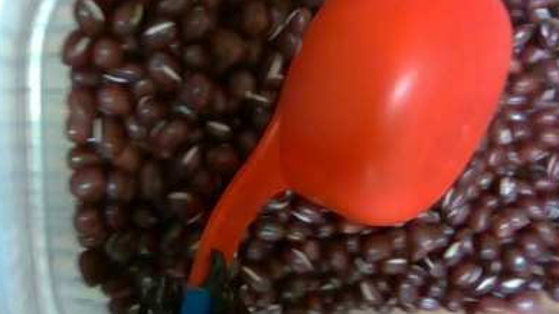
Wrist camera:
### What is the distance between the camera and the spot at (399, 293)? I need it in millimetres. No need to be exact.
roughly 136 mm

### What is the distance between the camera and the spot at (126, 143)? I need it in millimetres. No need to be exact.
roughly 117 mm

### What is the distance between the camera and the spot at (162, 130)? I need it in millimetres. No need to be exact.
roughly 116 mm

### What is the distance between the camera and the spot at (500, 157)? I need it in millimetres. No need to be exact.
roughly 140 mm

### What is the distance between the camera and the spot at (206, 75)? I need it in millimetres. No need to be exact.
roughly 117 mm

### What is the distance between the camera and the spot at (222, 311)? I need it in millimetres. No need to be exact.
roughly 81 mm

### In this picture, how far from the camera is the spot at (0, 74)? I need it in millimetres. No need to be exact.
roughly 127 mm

